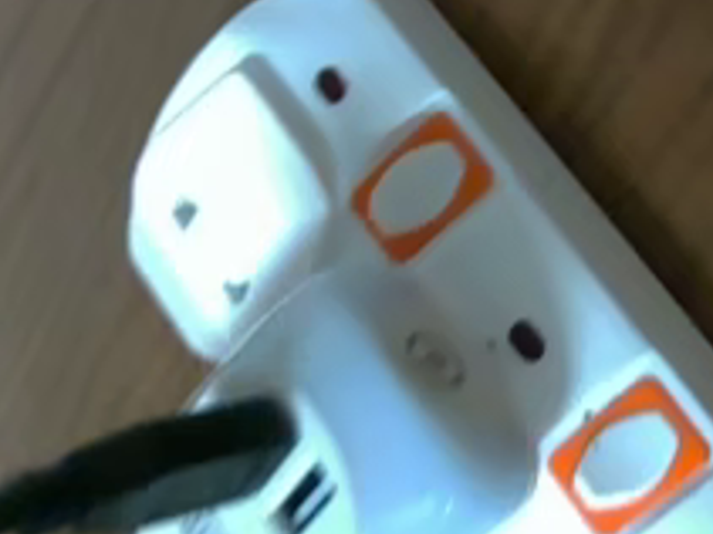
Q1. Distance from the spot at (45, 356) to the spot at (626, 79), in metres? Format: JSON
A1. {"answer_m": 0.181}

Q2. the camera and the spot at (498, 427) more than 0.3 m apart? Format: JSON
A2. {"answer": false}

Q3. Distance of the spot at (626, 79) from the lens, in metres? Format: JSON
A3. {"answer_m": 0.176}

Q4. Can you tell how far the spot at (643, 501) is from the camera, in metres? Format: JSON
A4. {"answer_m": 0.151}

